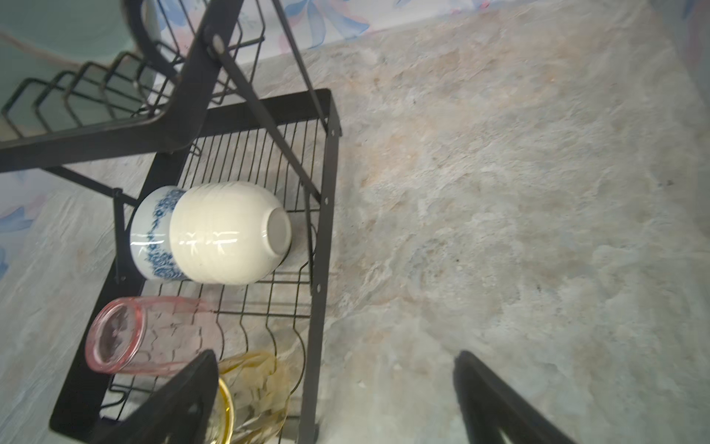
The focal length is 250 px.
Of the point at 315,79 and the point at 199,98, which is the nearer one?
the point at 199,98

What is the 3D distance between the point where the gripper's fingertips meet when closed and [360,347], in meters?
0.204

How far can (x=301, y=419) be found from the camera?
218mm

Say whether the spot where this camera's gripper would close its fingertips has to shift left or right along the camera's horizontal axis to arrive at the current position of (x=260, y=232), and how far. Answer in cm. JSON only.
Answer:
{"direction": "left", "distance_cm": 7.5}

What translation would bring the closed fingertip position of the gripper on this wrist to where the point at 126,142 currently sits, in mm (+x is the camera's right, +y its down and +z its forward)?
(-98, -86, 24)

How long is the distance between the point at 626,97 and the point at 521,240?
0.217 meters

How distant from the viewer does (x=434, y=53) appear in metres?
0.404

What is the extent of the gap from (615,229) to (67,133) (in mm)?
441

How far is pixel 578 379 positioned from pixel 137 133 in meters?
0.368

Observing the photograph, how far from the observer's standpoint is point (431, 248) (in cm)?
29.7

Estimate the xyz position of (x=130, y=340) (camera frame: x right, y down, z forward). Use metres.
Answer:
(-0.189, 0.102, 0.229)

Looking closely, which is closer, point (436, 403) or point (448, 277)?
point (436, 403)

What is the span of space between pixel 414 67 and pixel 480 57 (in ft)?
0.317

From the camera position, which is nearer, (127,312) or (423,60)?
(127,312)

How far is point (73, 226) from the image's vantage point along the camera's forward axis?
49.4 cm

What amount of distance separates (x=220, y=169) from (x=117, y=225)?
0.167m

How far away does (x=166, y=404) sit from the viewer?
0.068 metres

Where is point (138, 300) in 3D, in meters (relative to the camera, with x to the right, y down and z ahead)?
(-0.199, 0.074, 0.251)

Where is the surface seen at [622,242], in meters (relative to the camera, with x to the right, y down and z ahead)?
(0.289, 0.019, 0.249)

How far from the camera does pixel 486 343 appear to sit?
0.820ft

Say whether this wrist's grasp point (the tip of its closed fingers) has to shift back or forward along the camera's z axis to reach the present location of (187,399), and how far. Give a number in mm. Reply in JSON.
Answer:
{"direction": "back", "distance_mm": 20}

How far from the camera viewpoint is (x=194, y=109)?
0.118 metres

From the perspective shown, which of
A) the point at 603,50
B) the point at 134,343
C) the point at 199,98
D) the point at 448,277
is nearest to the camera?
the point at 199,98

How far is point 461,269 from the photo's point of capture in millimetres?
280

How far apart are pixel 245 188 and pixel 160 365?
0.188 m

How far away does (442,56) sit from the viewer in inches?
15.66

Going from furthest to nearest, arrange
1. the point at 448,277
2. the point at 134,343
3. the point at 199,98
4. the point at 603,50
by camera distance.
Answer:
the point at 603,50 > the point at 448,277 > the point at 134,343 > the point at 199,98
